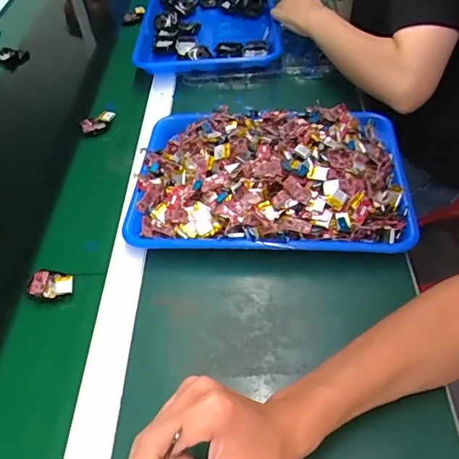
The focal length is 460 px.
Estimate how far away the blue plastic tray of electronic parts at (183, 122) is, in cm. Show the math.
Edges: (126, 213), (415, 213)
Real span ~ 36.1 cm
Span in the image = 415 - 126 = 289 px
Depth = focal length * real span / span in the image = 460 * 36.1 / 289 = 57.5 cm
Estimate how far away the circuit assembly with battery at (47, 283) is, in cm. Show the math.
Edges: (29, 282), (73, 290)
Real span ~ 5.1 cm
Span in the image = sqrt((73 - 29)**2 + (290 - 282)**2) = 45 px
Depth = focal length * real span / span in the image = 460 * 5.1 / 45 = 52.1 cm
